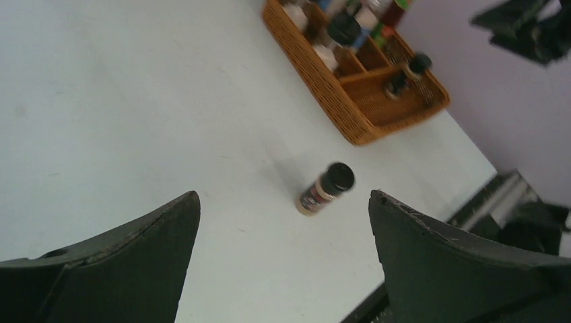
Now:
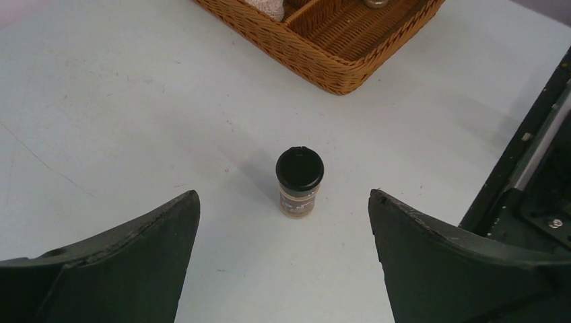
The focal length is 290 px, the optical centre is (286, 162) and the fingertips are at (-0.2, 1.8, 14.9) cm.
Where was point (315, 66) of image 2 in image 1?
[347, 118]
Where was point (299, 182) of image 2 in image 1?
[338, 183]
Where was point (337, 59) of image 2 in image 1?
[366, 119]
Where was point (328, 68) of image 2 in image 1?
[358, 123]
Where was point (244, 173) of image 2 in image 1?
[276, 169]
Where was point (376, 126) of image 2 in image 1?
[371, 176]
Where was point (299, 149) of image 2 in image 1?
[343, 164]
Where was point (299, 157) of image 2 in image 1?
[343, 169]
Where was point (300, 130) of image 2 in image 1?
[322, 157]
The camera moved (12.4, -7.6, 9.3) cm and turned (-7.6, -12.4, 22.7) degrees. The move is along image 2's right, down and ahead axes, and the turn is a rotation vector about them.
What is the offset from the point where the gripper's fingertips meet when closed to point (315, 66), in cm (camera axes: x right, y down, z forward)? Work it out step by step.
Match in image 1: (347, 118)
Lens distortion: small
Without the rotation = (347, 118) rotated by (7.6, 12.4, -22.7) degrees = (386, 38)
Shift in x = 386 - 315 = 71 px
Pixels from centre = 386 - 286 = 100 px
Depth = (focal length · move right - pixels from centre · move ahead) / shift = (290 · 12.4 - 100 · 9.3) / 71 = (3596 - 930) / 71 = 2666 / 71 = 37.5 cm
Right of the camera = (x - centre x) · depth / focal length = (315 - 286) · 37.5 / 290 = 3.8 cm
Down from the camera = (y - centre y) · depth / focal length = (66 - 162) · 37.5 / 290 = -12.4 cm
From the fingertips = (right, down, depth) - fingertips = (3.8, -12.4, 37.5) - (-0.2, 1.8, 14.9) = (4.0, -14.2, 22.6) cm
Between the fingers? no
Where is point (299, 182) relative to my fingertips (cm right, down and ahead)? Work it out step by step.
Match in image 1: (338, 183)
Lens distortion: small
Without the rotation = (338, 183) rotated by (7.6, 12.4, -22.7) degrees = (402, 109)
Shift in x = 402 - 299 = 103 px
Pixels from centre = 402 - 286 = 116 px
Depth = (focal length · move right - pixels from centre · move ahead) / shift = (290 · 12.4 - 116 · 9.3) / 103 = (3596 - 1078.8) / 103 = 2517.2 / 103 = 24.4 cm
Right of the camera = (x - centre x) · depth / focal length = (299 - 286) · 24.4 / 290 = 1.1 cm
Down from the camera = (y - centre y) · depth / focal length = (182 - 162) · 24.4 / 290 = 1.7 cm
From the fingertips = (right, down, depth) - fingertips = (1.1, 1.7, 24.4) - (-0.2, 1.8, 14.9) = (1.3, -0.1, 9.5) cm
Between the fingers? no
